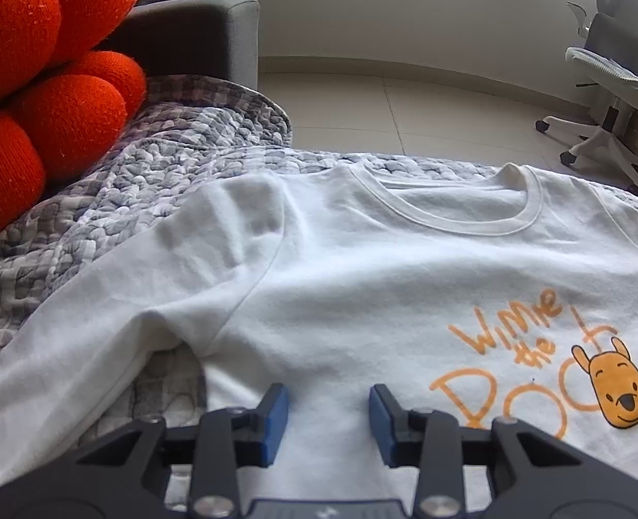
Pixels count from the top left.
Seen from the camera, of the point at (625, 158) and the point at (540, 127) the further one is the point at (540, 127).
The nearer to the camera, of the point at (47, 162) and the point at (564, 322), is the point at (564, 322).
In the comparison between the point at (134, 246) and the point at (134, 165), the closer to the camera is the point at (134, 246).
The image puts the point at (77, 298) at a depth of 193 millimetres.
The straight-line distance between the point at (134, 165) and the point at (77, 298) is 171 millimetres.
